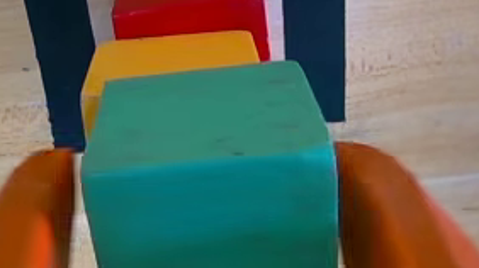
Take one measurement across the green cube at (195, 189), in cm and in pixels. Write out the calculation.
Real size ≈ 4.0 cm
Opposite edges: (84, 196), (337, 181)
Size in pixels = √((337 - 84)² + (196 - 181)²) = 253 px
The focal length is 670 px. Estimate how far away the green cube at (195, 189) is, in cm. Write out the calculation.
Depth = focal length × real size / size in pixels = 670 × 4.0 / 253 = 10.6 cm
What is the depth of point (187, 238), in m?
0.110
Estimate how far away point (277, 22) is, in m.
0.216
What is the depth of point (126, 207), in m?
0.107
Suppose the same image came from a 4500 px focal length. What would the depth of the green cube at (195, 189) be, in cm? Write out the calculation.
Depth = focal length × real size / size in pixels = 4500 × 4.0 / 253 = 71.1 cm
